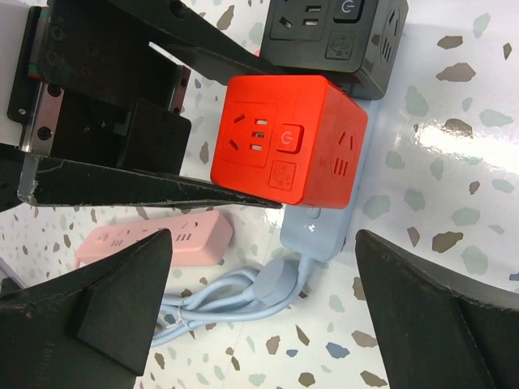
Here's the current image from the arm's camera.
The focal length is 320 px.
Query: After applying np.flipud to the image, which would appear lower, the red cube socket at (290, 137) or the black cube socket at (345, 40)?
Result: The black cube socket
Query: If this photo were flipped horizontally, which side would the black cube socket at (345, 40) be on, left or right?
Result: Left
Query: Which of the black cube socket at (345, 40) or the red cube socket at (290, 137) sits with a smaller gap to the image's lower border?
Result: The red cube socket
